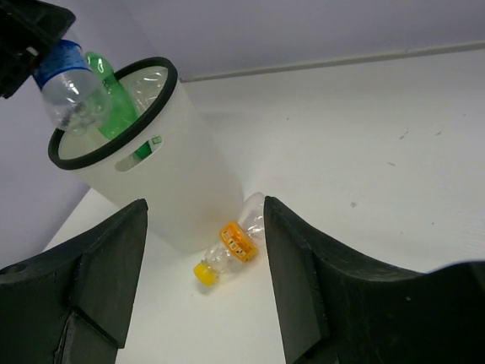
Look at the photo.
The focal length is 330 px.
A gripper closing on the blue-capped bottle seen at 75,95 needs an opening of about 5.2 cm.
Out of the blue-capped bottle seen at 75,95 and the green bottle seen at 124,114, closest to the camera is the blue-capped bottle.
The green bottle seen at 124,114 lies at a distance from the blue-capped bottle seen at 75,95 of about 14.5 cm.
